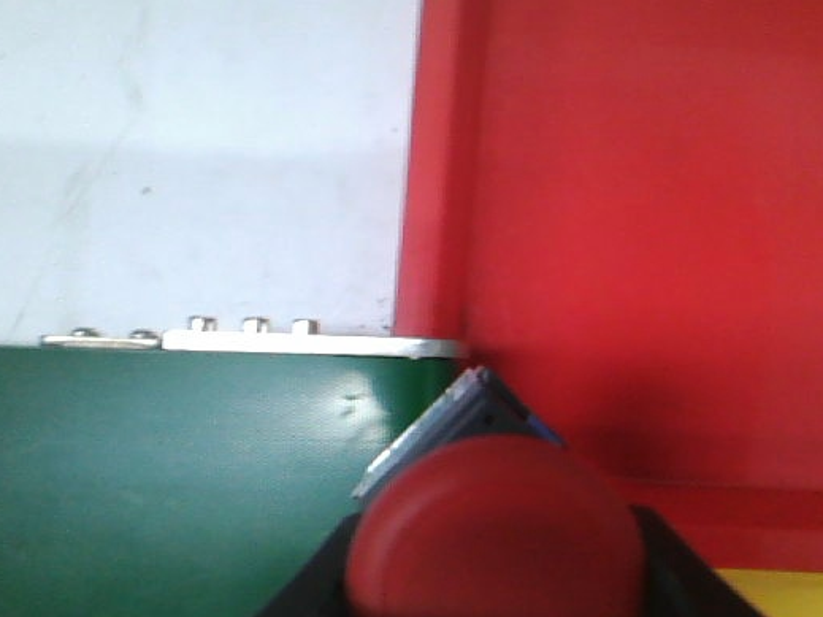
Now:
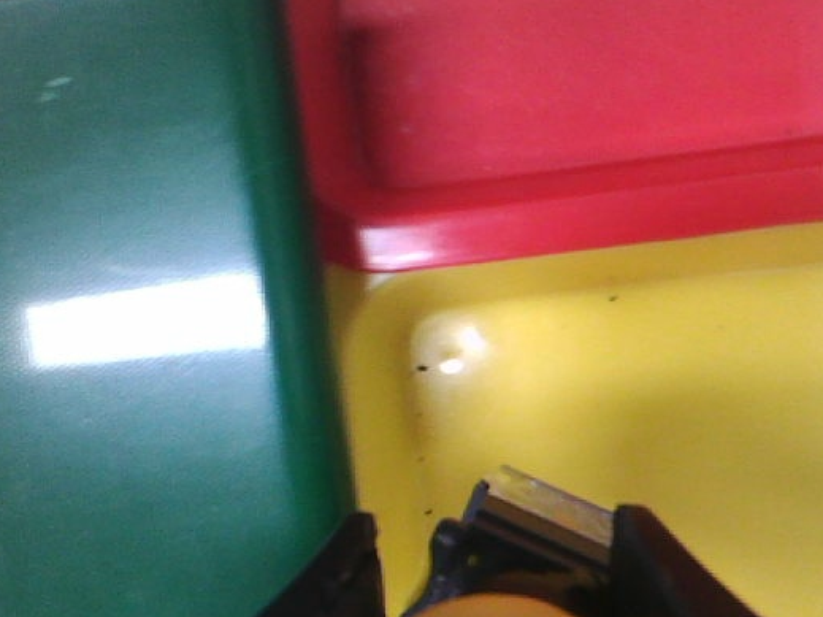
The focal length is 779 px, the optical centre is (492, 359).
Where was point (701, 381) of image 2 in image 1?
out of view
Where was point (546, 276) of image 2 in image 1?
hidden
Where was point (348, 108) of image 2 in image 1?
hidden
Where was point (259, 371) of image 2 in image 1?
out of view
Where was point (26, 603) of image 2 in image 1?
out of view
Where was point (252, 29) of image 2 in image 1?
[434, 384]
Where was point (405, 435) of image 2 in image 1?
out of view
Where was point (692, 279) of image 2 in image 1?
hidden
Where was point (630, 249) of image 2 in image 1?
hidden
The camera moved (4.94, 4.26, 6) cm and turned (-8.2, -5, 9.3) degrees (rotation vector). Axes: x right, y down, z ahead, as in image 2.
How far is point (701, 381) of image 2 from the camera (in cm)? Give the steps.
In image 1: out of view, so can't triangulate
Estimated depth ≈ 22.8 cm
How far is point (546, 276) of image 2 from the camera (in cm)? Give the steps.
In image 1: hidden, so can't triangulate
Estimated depth ≈ 21.9 cm
